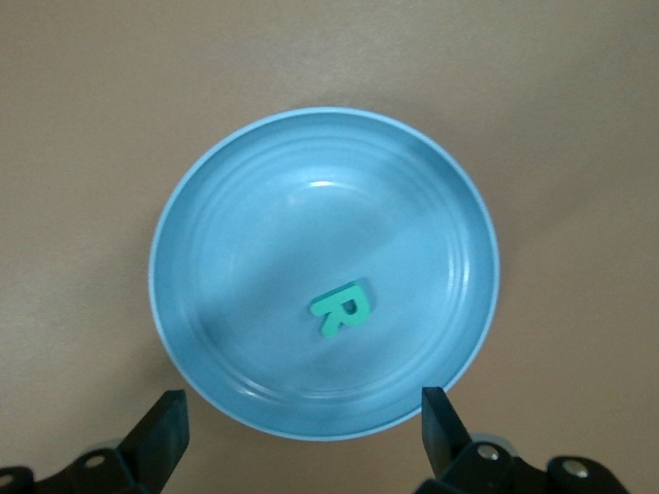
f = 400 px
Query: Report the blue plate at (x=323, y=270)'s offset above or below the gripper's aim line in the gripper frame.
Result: Up 1.5 in.
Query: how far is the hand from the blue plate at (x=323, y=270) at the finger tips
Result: About 3.7 in.
